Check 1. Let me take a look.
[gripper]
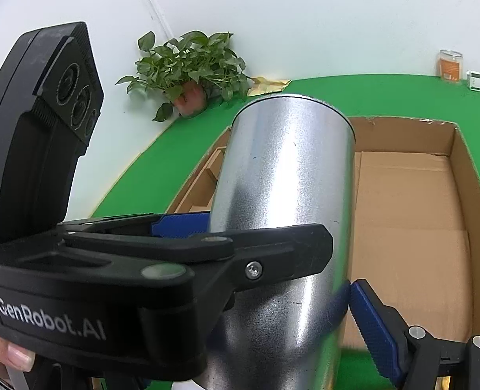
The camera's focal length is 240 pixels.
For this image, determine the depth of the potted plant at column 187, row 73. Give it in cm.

75.5 cm

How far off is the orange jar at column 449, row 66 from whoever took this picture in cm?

46.7 cm

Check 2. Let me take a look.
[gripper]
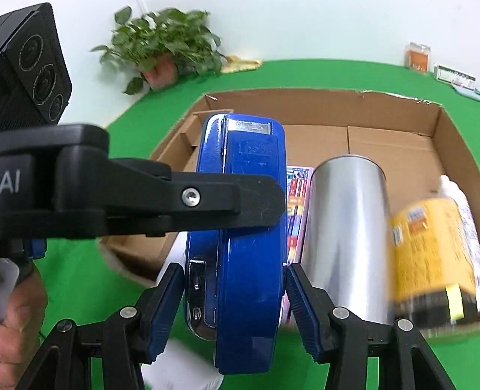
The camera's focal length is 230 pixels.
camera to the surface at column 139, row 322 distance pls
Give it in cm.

6.8 cm

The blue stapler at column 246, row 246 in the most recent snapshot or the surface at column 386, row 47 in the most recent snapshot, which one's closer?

the blue stapler at column 246, row 246 in the most recent snapshot

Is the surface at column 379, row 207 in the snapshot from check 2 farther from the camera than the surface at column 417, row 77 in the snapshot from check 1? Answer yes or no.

no

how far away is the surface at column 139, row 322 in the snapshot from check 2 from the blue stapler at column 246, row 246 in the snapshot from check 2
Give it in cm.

5.7 cm

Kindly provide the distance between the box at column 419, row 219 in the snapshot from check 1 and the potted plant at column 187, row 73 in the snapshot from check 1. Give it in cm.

79.2 cm

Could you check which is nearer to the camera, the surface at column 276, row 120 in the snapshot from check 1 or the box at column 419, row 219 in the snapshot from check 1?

the surface at column 276, row 120 in the snapshot from check 1

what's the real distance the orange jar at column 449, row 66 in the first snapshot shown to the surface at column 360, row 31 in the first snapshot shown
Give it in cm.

31.8 cm

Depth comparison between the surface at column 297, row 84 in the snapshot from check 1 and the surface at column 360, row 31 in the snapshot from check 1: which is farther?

the surface at column 297, row 84 in the snapshot from check 1

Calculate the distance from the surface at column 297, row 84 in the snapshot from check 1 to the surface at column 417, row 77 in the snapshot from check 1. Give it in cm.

43.9 cm

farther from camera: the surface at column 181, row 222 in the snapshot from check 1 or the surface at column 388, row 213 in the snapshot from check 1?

the surface at column 388, row 213 in the snapshot from check 1

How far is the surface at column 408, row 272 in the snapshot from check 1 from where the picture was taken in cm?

23.6 cm

